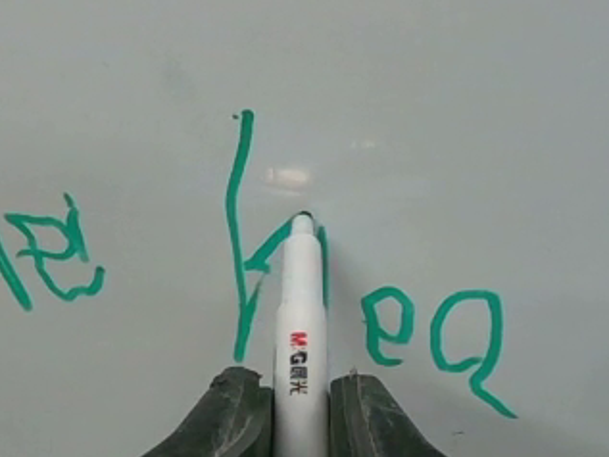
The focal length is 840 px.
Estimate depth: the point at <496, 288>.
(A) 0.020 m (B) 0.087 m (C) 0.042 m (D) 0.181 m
(D)
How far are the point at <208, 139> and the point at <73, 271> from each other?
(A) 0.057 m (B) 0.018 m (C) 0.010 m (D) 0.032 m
(A)
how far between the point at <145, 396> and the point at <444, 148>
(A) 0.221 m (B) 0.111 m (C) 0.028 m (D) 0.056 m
(B)
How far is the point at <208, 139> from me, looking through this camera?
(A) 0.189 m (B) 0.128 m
(A)
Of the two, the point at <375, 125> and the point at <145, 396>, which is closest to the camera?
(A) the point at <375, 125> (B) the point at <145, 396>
(A)
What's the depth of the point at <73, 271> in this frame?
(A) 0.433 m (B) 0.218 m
(B)
